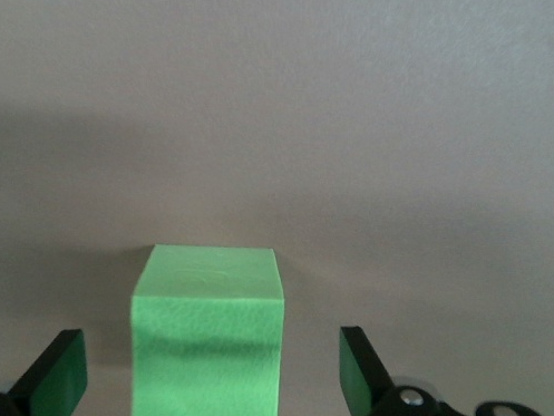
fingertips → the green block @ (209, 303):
2 centimeters
